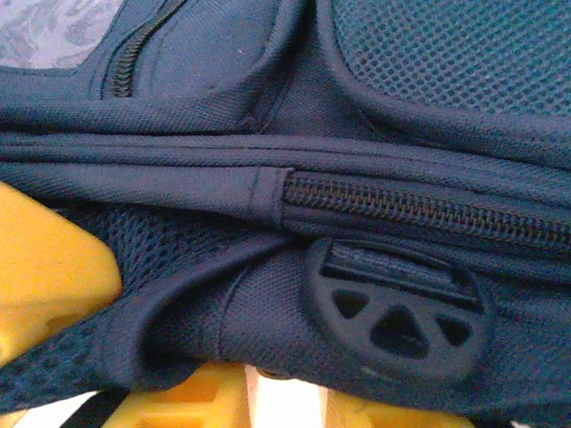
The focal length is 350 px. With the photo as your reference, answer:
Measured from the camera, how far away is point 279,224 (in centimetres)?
7.5

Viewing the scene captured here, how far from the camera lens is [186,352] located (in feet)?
0.223

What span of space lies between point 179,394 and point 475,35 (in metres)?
0.092

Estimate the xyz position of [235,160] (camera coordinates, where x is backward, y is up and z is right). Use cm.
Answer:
(-7.7, 1.3, -1.1)

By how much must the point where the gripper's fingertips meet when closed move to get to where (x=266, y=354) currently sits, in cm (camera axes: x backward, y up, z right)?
(2.9, 1.0, -0.4)

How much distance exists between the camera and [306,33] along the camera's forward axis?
88 mm

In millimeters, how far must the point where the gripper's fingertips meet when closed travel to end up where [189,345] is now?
34

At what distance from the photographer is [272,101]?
89 millimetres

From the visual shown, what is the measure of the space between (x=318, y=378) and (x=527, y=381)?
0.113 ft

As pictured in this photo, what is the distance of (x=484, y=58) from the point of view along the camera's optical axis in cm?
7.2

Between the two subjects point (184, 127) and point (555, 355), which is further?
point (184, 127)

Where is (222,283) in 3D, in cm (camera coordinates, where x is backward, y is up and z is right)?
(-7.1, -1.3, -1.3)

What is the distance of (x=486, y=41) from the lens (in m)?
0.072

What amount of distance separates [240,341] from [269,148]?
1.59 inches

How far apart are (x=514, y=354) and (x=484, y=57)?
0.058m

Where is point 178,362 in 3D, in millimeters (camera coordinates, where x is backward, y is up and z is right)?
(-70, -29, -21)

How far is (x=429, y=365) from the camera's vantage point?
0.056 meters

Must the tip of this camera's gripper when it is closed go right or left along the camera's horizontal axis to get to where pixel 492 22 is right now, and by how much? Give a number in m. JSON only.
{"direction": "right", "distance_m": 0.043}

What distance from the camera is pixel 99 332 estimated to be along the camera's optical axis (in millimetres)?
63

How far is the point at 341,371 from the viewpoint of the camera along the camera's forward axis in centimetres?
6.1

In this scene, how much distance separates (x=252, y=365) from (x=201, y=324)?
1.3 cm

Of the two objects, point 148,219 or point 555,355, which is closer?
point 555,355
